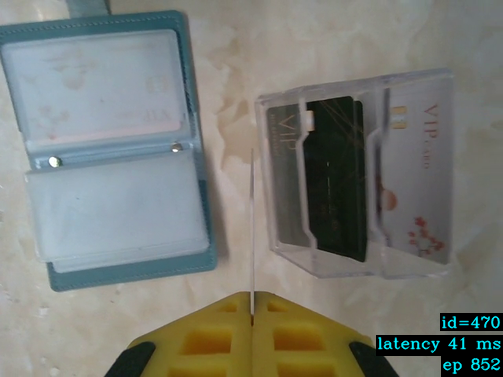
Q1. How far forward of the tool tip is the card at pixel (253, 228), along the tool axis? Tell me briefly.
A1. The card at pixel (253, 228): 11.0 cm.

